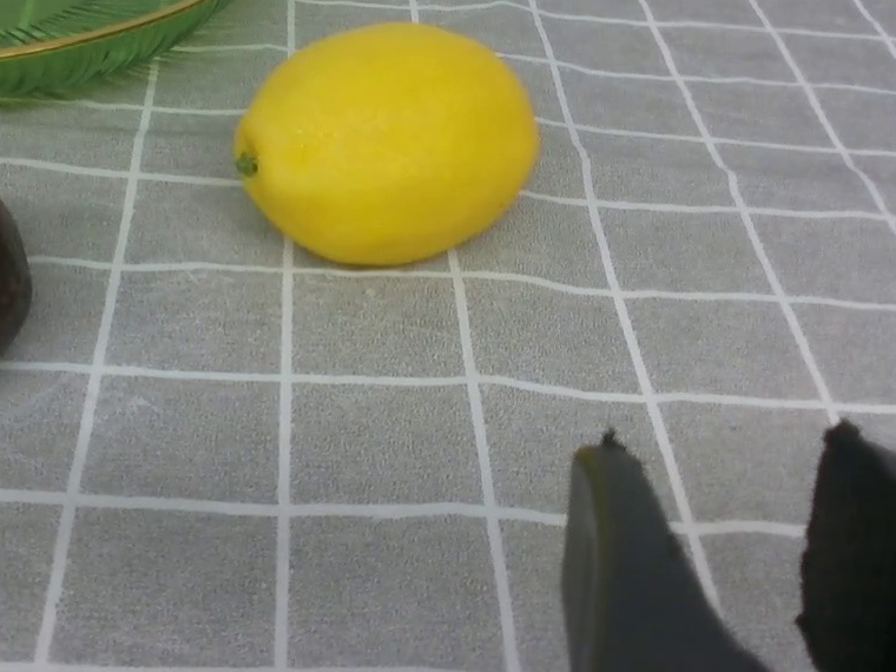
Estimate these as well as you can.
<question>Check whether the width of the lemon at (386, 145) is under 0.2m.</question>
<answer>Yes</answer>
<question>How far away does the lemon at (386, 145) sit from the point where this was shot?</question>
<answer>About 27.2cm</answer>
